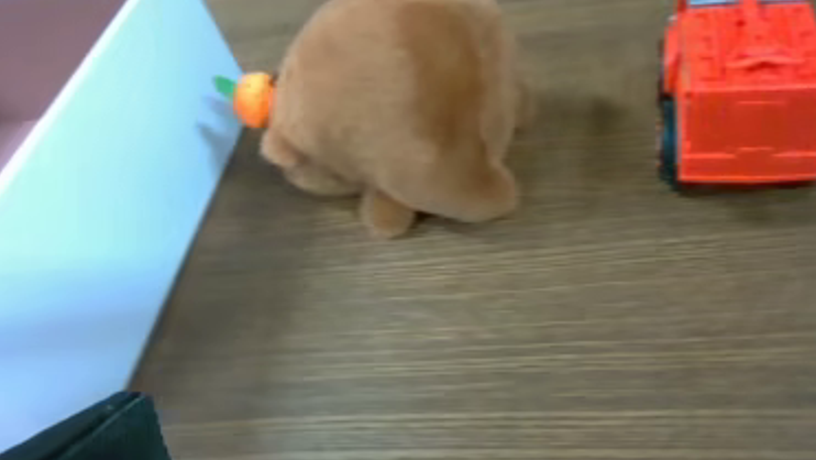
**Question:** Say whether the brown plush is less than 370 millimetres from the pincer tips.
1: No
2: Yes
**Answer:** 2

